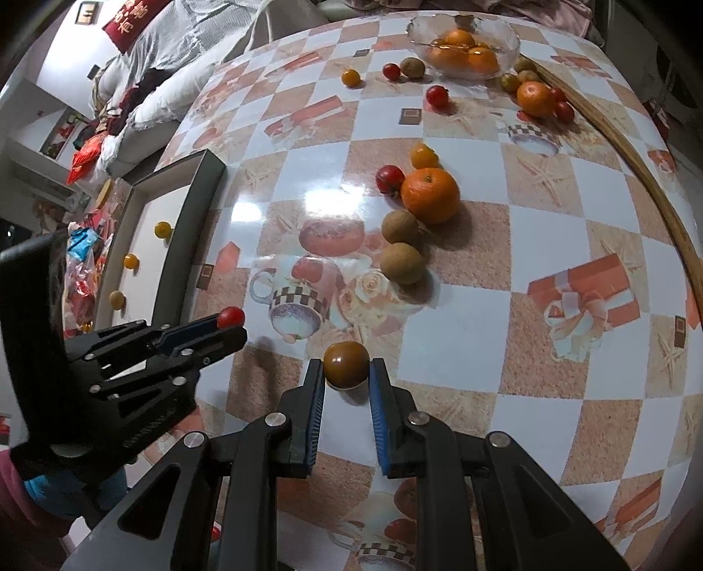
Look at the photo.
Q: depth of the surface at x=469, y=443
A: About 7 cm
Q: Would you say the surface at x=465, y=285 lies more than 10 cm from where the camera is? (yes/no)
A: Yes
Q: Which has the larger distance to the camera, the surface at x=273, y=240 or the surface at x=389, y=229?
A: The surface at x=273, y=240
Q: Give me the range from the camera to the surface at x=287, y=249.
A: About 21 cm
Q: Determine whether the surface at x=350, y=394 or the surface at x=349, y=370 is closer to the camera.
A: The surface at x=349, y=370
